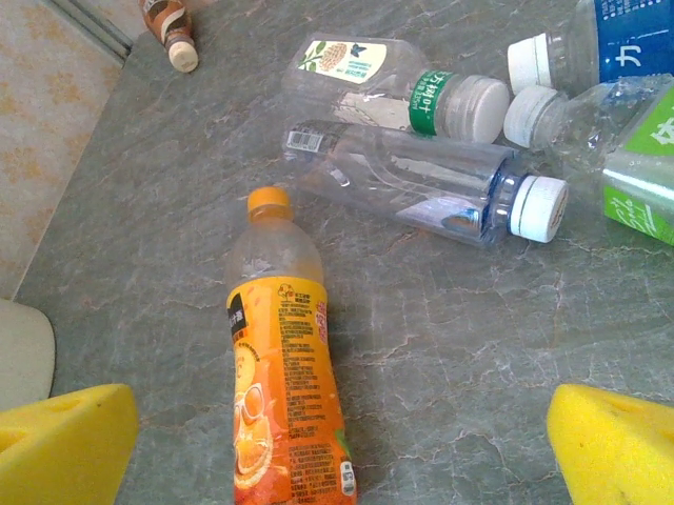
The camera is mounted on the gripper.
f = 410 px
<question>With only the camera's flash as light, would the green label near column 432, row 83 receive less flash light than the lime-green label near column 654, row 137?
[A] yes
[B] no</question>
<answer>[A]</answer>
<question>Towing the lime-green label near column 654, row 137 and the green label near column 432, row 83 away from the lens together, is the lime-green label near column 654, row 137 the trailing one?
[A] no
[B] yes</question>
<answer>[B]</answer>
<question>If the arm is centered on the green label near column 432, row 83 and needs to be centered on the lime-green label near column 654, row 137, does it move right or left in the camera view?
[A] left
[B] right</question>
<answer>[B]</answer>
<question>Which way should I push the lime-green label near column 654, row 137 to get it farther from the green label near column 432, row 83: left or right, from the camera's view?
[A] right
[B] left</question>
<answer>[A]</answer>
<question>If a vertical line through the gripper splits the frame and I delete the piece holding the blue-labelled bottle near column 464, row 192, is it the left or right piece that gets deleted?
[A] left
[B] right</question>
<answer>[B]</answer>
